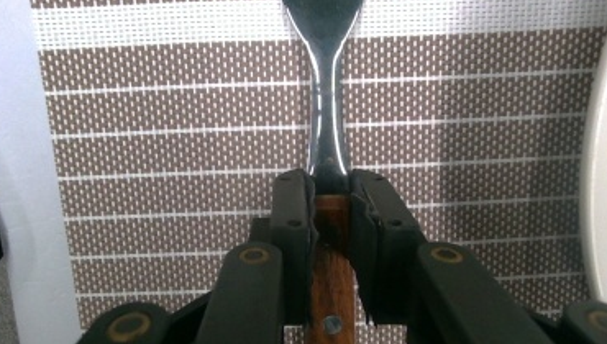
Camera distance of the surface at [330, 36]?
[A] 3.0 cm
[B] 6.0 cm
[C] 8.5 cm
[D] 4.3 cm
C
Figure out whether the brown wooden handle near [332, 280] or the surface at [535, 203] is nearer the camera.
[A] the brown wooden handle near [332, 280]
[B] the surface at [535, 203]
A
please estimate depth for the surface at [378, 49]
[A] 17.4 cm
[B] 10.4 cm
B
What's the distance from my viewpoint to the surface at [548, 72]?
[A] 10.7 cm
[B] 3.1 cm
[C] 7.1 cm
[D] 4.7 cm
A
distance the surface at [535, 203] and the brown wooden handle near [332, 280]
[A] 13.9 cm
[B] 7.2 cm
B
